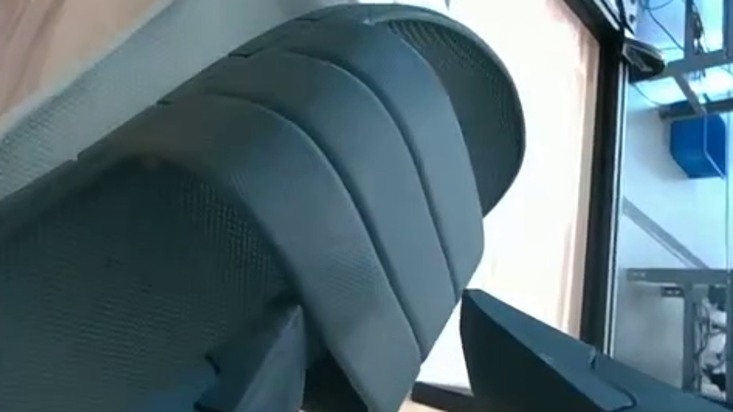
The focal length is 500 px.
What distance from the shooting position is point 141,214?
11.6 cm

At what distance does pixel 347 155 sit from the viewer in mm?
114

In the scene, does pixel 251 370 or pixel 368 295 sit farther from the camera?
pixel 368 295

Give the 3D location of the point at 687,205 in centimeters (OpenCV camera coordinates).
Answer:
(213.0, -0.2, 341.1)

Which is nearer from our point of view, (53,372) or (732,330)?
(53,372)

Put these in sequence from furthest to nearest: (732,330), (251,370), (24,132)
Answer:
(732,330)
(24,132)
(251,370)

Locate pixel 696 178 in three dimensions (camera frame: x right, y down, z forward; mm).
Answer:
(2263, -183, 3531)

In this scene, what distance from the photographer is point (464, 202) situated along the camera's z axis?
146 mm

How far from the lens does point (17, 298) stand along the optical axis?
4.44 inches

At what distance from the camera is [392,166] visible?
12.4 cm

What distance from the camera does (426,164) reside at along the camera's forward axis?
13.2cm

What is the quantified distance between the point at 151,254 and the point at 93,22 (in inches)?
3.89

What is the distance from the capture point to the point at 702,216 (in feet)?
11.567

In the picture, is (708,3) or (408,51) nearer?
(408,51)

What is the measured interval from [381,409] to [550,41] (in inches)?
14.48

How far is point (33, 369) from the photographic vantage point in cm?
11.4

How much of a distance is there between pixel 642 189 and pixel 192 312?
327.5cm

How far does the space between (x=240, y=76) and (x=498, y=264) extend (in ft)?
0.830

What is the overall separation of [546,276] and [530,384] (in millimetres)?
328

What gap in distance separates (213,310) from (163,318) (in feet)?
0.043

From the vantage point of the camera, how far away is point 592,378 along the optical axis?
6.6 centimetres

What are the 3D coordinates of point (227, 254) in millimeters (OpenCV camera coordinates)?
(-33, 11, 117)

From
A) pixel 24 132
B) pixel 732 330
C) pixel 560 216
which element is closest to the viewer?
pixel 24 132
